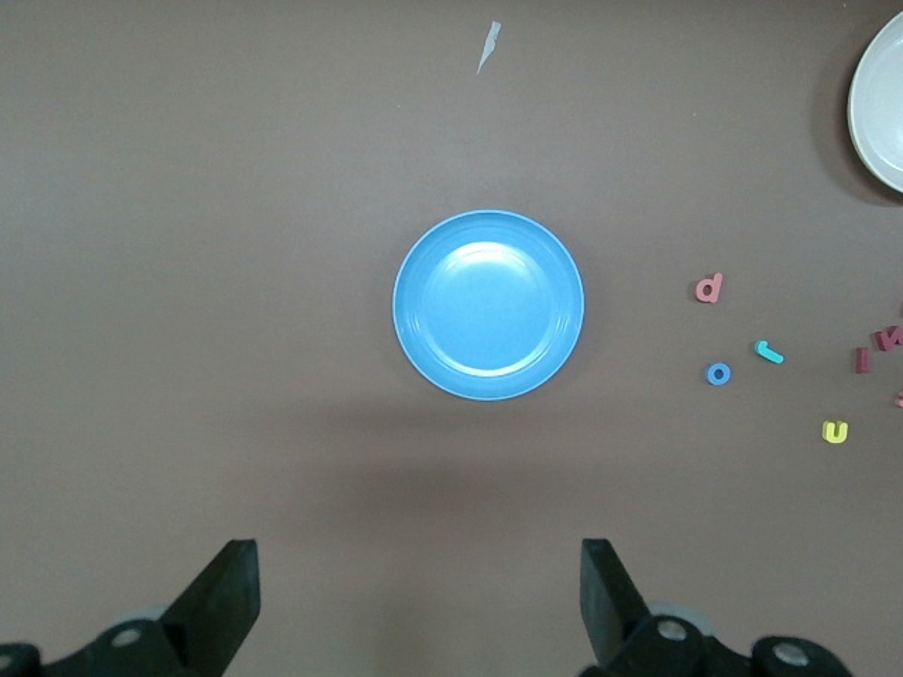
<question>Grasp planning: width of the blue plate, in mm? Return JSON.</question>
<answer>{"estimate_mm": 196}</answer>
